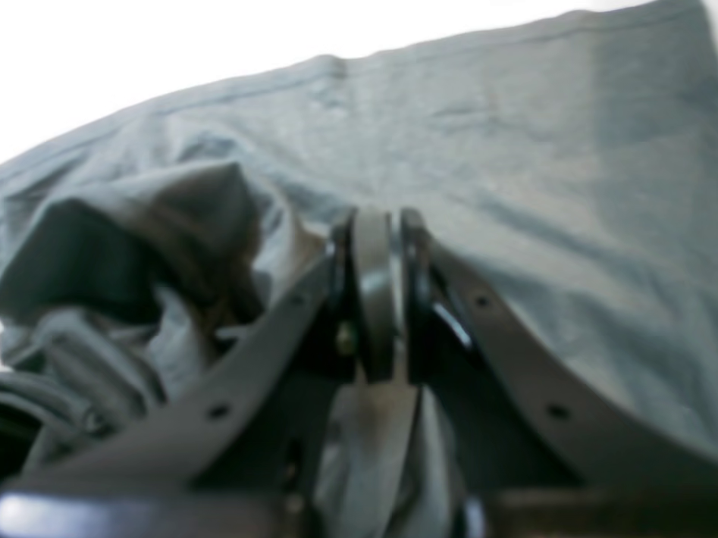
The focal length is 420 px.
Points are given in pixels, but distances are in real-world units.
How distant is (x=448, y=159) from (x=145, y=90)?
0.772 ft

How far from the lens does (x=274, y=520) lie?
37 mm

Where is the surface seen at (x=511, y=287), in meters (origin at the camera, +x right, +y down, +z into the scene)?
(0.076, 0.009, 0.201)

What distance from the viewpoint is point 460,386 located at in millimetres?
77

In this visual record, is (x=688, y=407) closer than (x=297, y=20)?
Yes

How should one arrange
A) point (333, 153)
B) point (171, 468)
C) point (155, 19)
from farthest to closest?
1. point (155, 19)
2. point (333, 153)
3. point (171, 468)

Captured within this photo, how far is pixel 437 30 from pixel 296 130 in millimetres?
128

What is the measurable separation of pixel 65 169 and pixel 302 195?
16.4cm

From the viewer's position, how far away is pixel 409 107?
0.254 meters

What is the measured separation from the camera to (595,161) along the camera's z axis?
227 mm

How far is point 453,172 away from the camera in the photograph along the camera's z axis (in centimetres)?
23.4

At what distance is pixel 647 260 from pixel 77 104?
0.399 meters

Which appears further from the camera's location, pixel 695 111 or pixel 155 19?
pixel 155 19

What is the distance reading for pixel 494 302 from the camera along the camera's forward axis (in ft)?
0.261

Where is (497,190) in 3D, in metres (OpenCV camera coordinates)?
(0.077, -0.043, 0.223)

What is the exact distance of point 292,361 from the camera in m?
0.069

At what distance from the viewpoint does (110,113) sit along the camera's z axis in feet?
1.041

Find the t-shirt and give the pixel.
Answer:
(551, 186)
